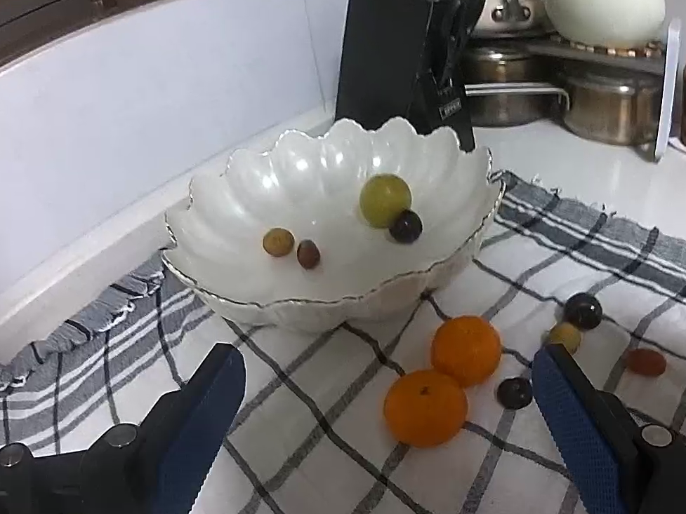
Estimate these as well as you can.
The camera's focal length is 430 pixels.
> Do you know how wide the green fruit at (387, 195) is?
Maybe 1.9 in.
